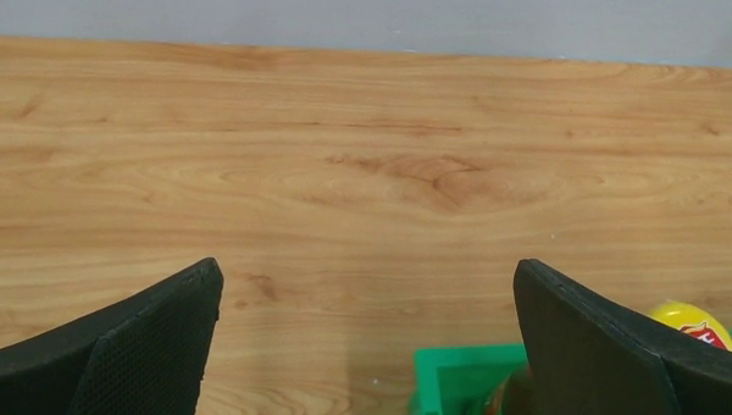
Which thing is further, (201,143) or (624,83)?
(624,83)

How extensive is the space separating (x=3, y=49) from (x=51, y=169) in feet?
0.471

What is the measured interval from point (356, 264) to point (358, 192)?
0.062 meters

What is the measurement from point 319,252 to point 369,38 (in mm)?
221

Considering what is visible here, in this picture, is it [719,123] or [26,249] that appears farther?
[719,123]

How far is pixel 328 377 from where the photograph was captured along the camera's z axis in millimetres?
338

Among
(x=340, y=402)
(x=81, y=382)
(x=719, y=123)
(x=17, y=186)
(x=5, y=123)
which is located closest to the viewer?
(x=81, y=382)

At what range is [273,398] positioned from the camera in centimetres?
32.7

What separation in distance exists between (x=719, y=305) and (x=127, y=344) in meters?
0.440

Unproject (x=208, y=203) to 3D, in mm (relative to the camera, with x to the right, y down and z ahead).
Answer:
(-118, -3, 394)

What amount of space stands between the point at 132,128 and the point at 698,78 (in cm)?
54.9

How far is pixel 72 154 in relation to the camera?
0.403m

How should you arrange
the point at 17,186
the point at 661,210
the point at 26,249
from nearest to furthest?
the point at 26,249 → the point at 17,186 → the point at 661,210

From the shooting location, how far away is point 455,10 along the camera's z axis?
1.541 ft

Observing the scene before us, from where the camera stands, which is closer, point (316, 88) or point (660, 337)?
point (660, 337)

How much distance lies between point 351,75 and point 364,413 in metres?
0.292

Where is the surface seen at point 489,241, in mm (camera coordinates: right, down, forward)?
(95, 26, 405)

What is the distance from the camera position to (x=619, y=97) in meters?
0.507

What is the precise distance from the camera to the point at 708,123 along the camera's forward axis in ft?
1.647

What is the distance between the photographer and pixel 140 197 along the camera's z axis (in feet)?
1.281

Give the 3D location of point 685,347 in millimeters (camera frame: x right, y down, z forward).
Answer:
(53, 23, 87)

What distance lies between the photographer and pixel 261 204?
39.9 cm

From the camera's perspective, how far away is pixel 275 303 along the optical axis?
0.359 metres
